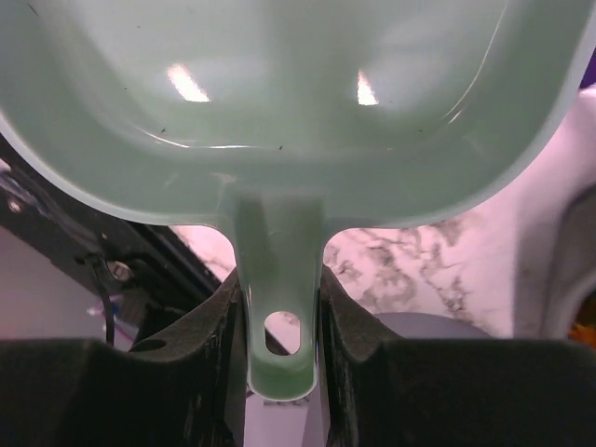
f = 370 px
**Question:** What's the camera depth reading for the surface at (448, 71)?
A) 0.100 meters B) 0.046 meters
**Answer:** A)

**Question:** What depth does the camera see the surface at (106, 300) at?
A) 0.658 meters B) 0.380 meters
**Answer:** B)

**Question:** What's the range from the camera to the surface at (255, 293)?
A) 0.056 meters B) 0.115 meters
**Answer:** B)

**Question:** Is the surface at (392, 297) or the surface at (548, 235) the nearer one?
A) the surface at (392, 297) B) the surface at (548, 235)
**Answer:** B)

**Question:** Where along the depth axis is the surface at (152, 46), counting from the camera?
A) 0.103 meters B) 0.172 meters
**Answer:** A)

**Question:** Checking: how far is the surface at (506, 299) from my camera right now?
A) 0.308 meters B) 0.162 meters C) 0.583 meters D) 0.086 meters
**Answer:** A)

